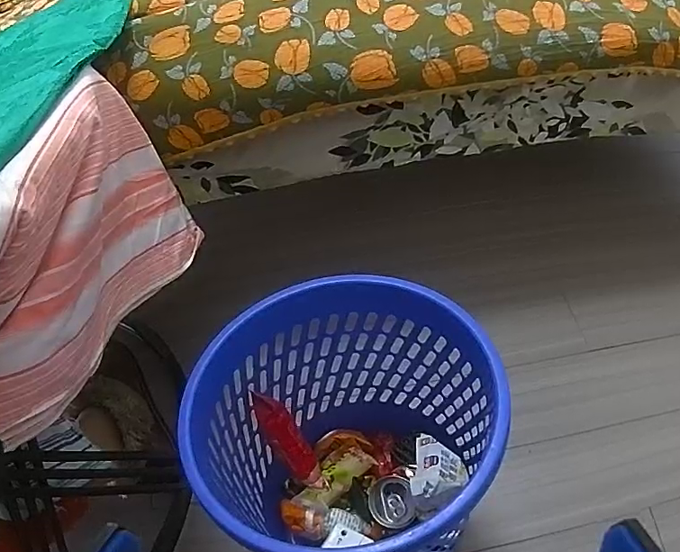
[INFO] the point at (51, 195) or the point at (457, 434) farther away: the point at (457, 434)
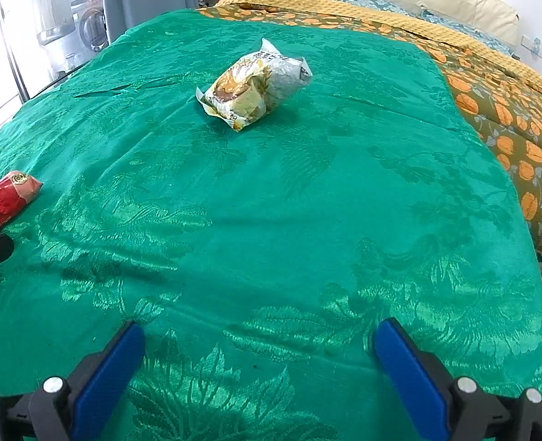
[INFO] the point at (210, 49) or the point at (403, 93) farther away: the point at (210, 49)
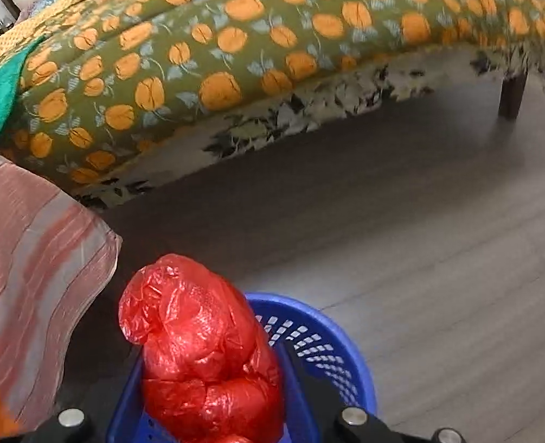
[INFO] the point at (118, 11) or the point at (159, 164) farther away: the point at (159, 164)
